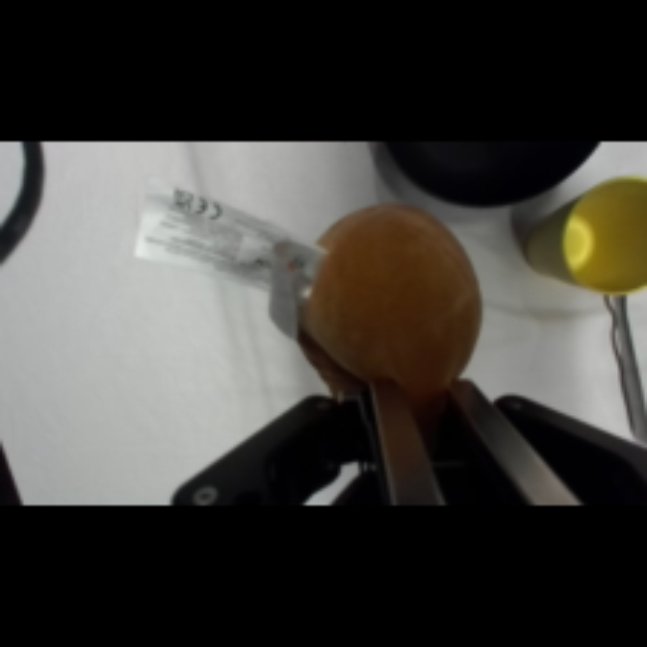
**In this picture, how far from the camera is the yellow cup at 599,238?**
30.4cm

**Compare the point at 258,197 with the potato at 397,304: which one is closer to the camera?**
the potato at 397,304

**I wonder if the point at 21,168 is further away from the camera than the point at 599,223. Write 1 for yes and 0 for no.**
1

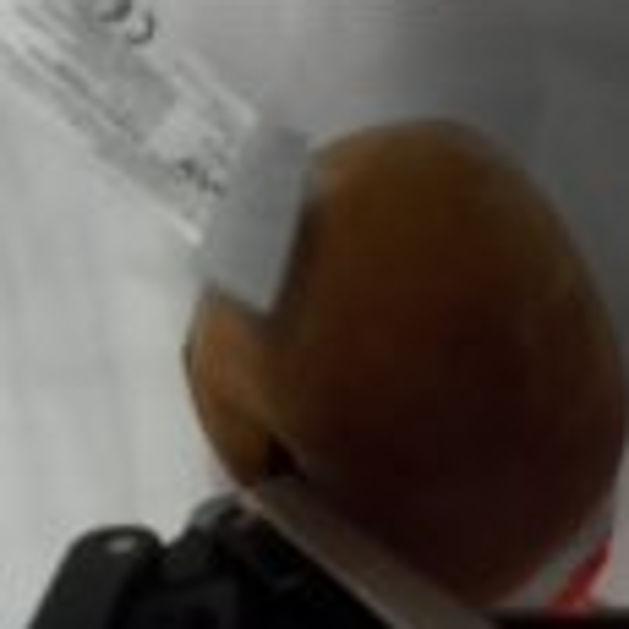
**In this picture, how far from the camera is the potato at 423,363?**
11.7cm

**Compare the point at 494,41 with the point at 13,369: which one is closer to the camera?**
the point at 494,41

